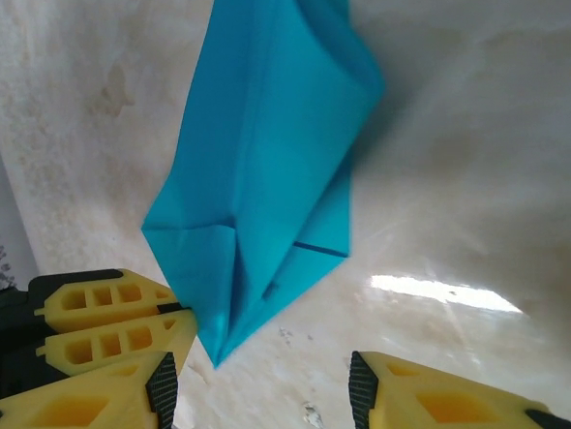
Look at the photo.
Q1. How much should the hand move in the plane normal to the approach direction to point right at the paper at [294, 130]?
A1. It's 1.0 cm right and 4.6 cm up in the gripper's frame.

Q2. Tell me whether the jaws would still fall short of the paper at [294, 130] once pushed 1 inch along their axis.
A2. Yes

